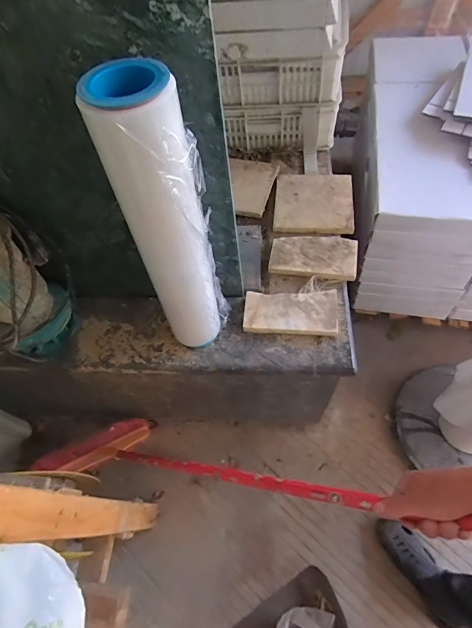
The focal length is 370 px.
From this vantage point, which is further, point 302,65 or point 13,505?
point 302,65

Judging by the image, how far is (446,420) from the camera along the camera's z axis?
1109mm

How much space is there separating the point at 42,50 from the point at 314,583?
1.284m

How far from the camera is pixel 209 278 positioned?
2.123 ft

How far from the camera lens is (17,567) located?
44.0 cm

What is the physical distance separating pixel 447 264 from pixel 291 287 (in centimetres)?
53.6

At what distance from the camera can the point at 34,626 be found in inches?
17.40

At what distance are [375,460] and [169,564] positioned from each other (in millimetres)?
698

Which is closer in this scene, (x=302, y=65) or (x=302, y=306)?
(x=302, y=306)

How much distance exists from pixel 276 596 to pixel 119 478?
569 millimetres

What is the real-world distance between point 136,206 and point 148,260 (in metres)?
0.111

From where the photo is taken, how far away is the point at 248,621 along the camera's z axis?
39.85 inches

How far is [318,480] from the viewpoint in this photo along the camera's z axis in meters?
1.162

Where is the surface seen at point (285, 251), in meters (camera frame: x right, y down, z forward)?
(0.122, -0.156, 0.913)

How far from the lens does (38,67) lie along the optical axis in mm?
470

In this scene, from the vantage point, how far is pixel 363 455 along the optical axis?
1.199 metres

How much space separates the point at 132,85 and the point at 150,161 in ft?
0.247

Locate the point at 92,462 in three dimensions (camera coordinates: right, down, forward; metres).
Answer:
(-0.381, 0.396, 0.990)

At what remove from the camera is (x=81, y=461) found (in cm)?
98.1

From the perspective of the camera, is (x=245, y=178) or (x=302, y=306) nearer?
(x=302, y=306)

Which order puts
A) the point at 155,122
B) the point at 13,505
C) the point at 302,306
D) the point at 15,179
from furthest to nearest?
the point at 302,306 > the point at 15,179 > the point at 13,505 > the point at 155,122

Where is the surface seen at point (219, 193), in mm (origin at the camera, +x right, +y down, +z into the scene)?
(-27, -205, 624)

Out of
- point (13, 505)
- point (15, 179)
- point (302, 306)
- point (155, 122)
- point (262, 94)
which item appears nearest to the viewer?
point (155, 122)
